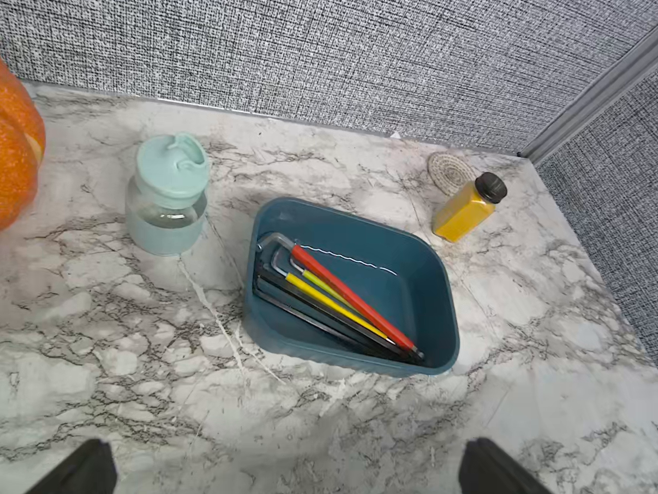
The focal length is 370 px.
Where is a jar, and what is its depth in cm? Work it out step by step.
Location: (165, 204)
Endpoints: (161, 255), (171, 135)
Apparent size = √((171 − 161)² + (255 − 135)²) = 120 px
True size ≈ 11.4 cm
Depth = focal length × true size ÷ apparent size = 370 × 11.4 ÷ 120 = 35.1 cm
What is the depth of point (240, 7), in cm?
46.1
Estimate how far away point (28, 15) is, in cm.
41.9
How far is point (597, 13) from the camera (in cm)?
57.1
